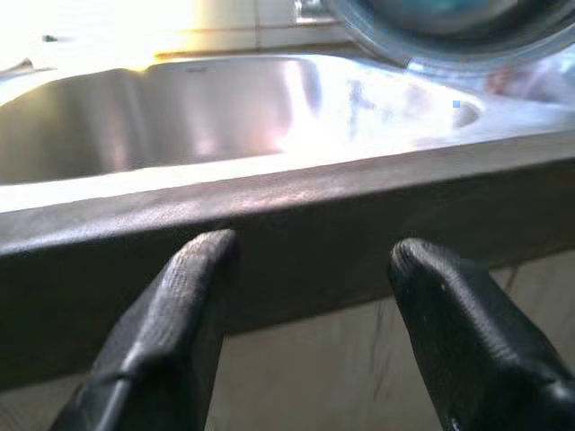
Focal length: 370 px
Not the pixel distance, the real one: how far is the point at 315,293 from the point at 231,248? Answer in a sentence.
The vector from the point at 315,293 to the point at 231,248 has a length of 11.6 centimeters.

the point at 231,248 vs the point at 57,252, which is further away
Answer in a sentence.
In this photo, of the point at 231,248 and the point at 57,252, the more distant one is the point at 57,252.

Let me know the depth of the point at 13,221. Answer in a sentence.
The depth at the point at 13,221 is 14.8 centimeters.

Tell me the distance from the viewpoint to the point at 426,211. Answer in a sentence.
The distance between the lens and the point at 426,211 is 18.7 centimeters.

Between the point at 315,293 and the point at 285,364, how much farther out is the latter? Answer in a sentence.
The front-to-back separation from the point at 315,293 back to the point at 285,364 is 5.6 centimeters.

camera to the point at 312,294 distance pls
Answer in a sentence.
The estimated depth of the point at 312,294 from the camera is 20.0 centimeters.

